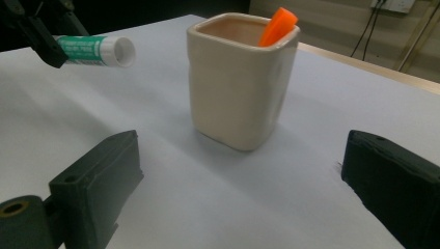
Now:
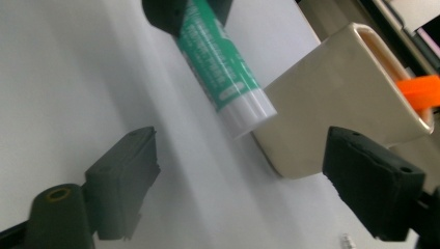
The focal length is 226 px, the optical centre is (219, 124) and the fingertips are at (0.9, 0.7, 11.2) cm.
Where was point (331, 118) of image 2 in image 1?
[227, 89]
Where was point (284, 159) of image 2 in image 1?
[234, 137]
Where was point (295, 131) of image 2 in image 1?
[220, 113]
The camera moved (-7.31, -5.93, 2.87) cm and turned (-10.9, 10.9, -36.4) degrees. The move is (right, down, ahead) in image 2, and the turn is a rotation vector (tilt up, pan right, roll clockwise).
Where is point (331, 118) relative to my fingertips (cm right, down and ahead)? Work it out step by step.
Match in image 1: (227, 89)
Lens distortion: small
Without the rotation = (227, 89) rotated by (10.9, -10.9, 36.4) degrees = (220, 45)
Parallax in x = 220 - 331 = -111 px
Pixels from centre = 220 - 219 = 1 px
Depth = (focal length * move right - pixels from centre * move ahead) / parallax = (226 * (-7.31) - 1 * 2.87) / (-111) = (-1652.06 - 2.87) / (-111) = -1654.93 / (-111) = 14.9 cm
Right of the camera = (x - centre x) * depth / focal length = (331 - 219) * 14.9 / 226 = 7.4 cm
Down from the camera = (y - centre y) * depth / focal length = (118 - 124) * 14.9 / 226 = -0.4 cm
Offset = (right, down, depth) - fingertips = (7.4, -0.4, 14.9) - (0.9, 0.7, 11.2) = (6.5, -1.1, 3.7) cm
Would closing now pinch that exact spot? no
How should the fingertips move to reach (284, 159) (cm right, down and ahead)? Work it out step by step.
Match in image 1: (234, 137)
Lens distortion: small
Without the rotation = (234, 137) rotated by (10.9, -10.9, 36.4) degrees = (196, 90)
Parallax in x = 196 - 284 = -88 px
Pixels from centre = 196 - 219 = -23 px
Depth = (focal length * move right - pixels from centre * move ahead) / parallax = (226 * (-7.31) - (-23) * 2.87) / (-88) = (-1652.06 - (-66.01)) / (-88) = -1586.05 / (-88) = 18.0 cm
Right of the camera = (x - centre x) * depth / focal length = (284 - 219) * 18.0 / 226 = 5.2 cm
Down from the camera = (y - centre y) * depth / focal length = (159 - 124) * 18.0 / 226 = 2.8 cm
Offset = (right, down, depth) - fingertips = (5.2, 2.8, 18.0) - (0.9, 0.7, 11.2) = (4.3, 2.1, 6.8) cm
Would closing now pinch that exact spot? no
